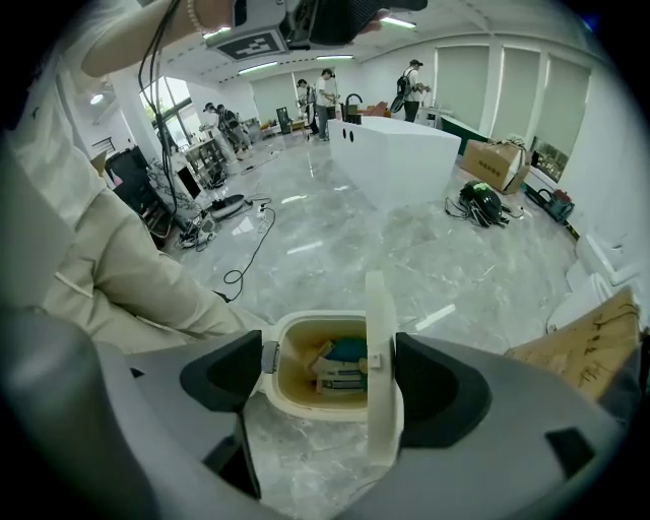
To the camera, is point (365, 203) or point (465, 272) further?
point (365, 203)

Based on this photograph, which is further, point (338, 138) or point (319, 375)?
point (338, 138)

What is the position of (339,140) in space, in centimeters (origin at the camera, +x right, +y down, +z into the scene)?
(15.4, -128.5, 142.5)

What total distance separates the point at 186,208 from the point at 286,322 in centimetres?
219.7

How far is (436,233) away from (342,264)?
2.271 ft

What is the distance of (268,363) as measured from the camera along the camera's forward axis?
25.6 centimetres

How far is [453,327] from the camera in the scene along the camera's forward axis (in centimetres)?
55.8

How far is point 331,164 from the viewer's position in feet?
6.096

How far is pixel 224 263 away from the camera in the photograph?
3.241 ft

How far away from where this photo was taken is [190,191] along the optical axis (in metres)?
1.484

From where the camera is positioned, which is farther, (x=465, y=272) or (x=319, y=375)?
(x=465, y=272)

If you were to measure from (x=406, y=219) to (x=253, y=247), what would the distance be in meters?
1.121

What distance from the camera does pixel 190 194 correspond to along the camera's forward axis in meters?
1.480

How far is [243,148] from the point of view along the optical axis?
12.595ft

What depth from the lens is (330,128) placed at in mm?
1555

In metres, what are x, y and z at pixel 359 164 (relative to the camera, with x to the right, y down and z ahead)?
(0.287, -0.813, 1.178)

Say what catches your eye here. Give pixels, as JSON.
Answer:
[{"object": "trash bin", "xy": [304, 404]}]

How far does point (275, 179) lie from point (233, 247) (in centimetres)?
114.8
